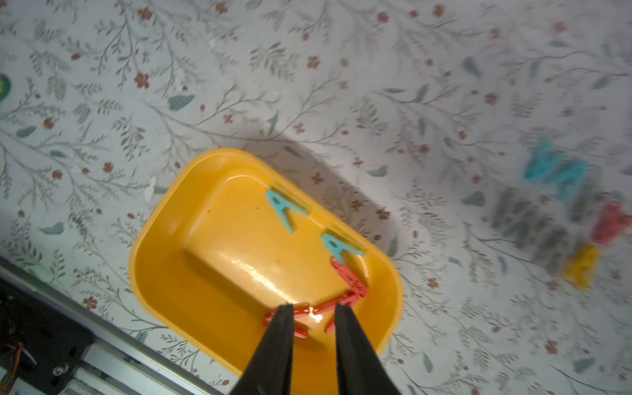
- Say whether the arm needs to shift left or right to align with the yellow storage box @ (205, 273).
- The lateral correction needed for the yellow storage box @ (205, 273) is to the left.
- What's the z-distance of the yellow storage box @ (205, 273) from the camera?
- The camera sees the yellow storage box @ (205, 273) at a depth of 266mm.
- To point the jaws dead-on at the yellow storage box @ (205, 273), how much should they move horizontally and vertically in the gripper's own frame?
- In the gripper frame, pointing the fingers straight at the yellow storage box @ (205, 273) calls for a shift of 132mm to the left and 111mm down.
